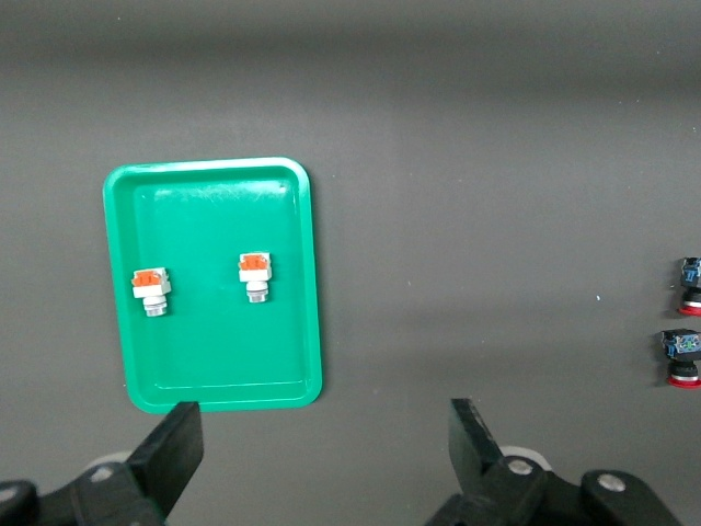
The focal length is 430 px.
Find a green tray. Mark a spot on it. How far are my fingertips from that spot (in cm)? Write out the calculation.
Where the fingertips would meet: at (327, 428), depth ≈ 16.4 cm
Green tray: at (222, 351), depth ≈ 59.1 cm
Forward = object depth - fingertip depth = 59.1 - 16.4 = 42.7 cm
Right of the fingertips ≈ -17.2 cm
Down from the fingertips ≈ 5.4 cm
Straight-line distance = sqrt(forward^2 + right^2 + down^2) = sqrt(42.7^2 + (-17.2)^2 + 5.4^2) = 46.3 cm
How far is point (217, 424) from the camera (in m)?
0.608
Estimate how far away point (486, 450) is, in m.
0.115
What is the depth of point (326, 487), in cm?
62.1
